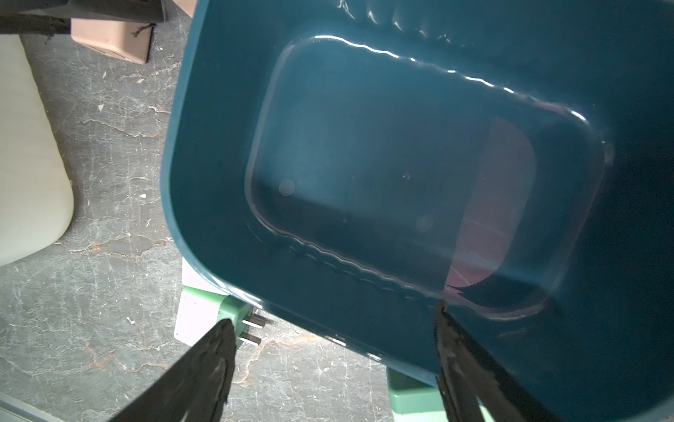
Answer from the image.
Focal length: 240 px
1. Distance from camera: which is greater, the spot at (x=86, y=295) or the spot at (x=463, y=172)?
spot at (x=86, y=295)
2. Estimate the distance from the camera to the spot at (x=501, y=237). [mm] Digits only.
159
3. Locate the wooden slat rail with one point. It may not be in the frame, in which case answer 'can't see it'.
can't see it
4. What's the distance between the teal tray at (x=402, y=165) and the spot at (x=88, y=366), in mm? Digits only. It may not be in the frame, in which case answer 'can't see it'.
323
